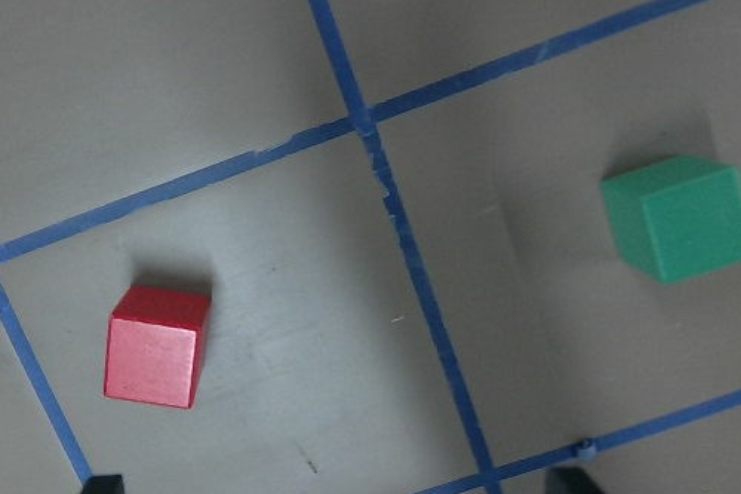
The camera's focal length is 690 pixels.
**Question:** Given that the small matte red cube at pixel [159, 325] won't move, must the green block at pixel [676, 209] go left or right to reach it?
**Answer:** Left.

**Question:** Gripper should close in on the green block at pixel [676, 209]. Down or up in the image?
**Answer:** Up.

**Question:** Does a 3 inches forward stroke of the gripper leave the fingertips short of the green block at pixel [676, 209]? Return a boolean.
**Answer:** True

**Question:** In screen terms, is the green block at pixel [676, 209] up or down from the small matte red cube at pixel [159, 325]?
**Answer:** Up.

